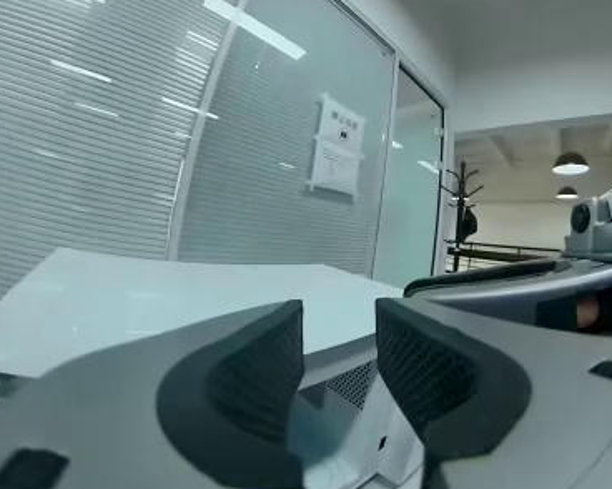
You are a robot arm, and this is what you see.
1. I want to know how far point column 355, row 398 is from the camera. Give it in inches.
10.9 inches, roughly.
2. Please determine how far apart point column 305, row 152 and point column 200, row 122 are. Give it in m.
Somewhere around 0.458 metres.
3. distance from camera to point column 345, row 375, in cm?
29.0 centimetres or so.
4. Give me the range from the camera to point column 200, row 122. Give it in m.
The depth is 0.771 metres.
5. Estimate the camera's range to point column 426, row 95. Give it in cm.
The camera is 164.6 centimetres from point column 426, row 95.
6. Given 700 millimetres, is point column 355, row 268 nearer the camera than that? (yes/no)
No
